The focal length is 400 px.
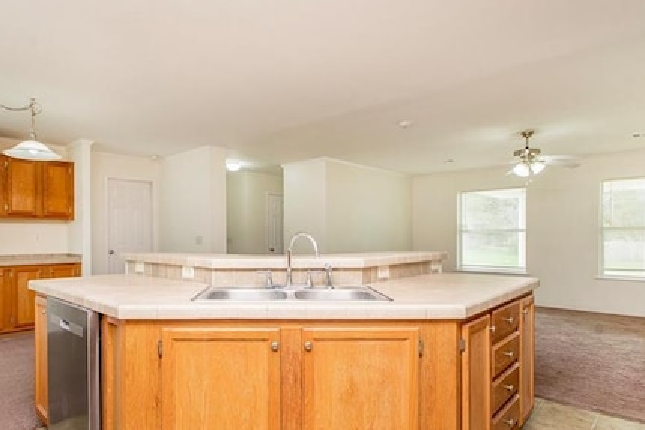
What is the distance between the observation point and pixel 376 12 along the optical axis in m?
2.39

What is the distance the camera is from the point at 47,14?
84.6 inches

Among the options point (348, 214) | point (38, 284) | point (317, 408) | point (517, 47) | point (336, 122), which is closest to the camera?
point (317, 408)

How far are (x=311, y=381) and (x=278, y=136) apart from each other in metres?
3.85

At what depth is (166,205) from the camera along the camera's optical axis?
599 cm

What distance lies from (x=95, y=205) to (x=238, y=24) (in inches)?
163

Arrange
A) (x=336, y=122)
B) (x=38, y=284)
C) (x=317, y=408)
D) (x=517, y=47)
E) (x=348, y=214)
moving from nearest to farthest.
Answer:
(x=317, y=408) < (x=38, y=284) < (x=517, y=47) < (x=336, y=122) < (x=348, y=214)

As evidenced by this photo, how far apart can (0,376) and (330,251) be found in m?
4.46

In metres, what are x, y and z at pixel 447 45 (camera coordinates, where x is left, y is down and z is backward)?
(-0.79, -1.09, -2.83)

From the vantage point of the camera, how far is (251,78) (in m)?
3.24

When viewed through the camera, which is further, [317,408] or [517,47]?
[517,47]

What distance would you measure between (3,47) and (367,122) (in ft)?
10.9

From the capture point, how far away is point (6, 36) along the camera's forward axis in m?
2.34

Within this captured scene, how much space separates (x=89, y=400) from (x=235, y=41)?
222cm

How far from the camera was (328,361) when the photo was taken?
1561mm

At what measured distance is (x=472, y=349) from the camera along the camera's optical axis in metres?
1.75

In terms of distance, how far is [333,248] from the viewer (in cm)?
643

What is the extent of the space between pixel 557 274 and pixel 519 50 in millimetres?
5040

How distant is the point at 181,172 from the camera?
5.76 meters

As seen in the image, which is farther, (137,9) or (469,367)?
(137,9)

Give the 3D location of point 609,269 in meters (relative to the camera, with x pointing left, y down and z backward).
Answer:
(-4.22, 0.86, -6.49)

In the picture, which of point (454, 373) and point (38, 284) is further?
point (38, 284)

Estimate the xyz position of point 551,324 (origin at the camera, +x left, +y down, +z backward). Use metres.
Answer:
(-2.98, 1.48, -5.60)
